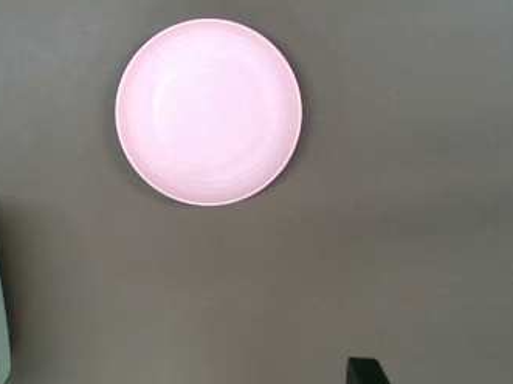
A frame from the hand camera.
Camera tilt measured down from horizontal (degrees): 79°
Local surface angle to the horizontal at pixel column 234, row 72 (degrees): 2°
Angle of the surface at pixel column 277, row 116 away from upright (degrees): 67°
